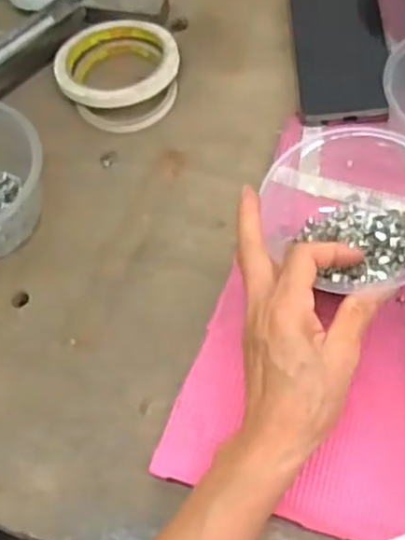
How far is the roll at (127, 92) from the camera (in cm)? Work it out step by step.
Endpoints: (53, 63), (180, 63)
True size ≈ 10.3 cm
Apparent size = 180 − 53 = 127 px
Focal length ≈ 680 px
Depth = focal length × true size ÷ apparent size = 680 × 10.3 ÷ 127 = 55.1 cm
